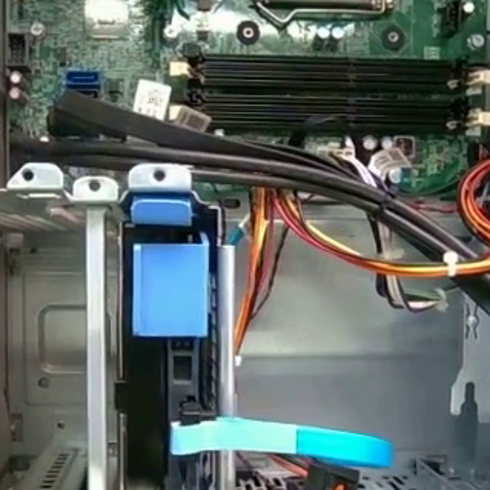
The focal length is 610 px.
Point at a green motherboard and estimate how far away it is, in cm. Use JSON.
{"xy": [82, 14], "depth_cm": 30.3}
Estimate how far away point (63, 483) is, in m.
0.27
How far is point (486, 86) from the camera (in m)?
0.30
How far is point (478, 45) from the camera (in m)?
0.31
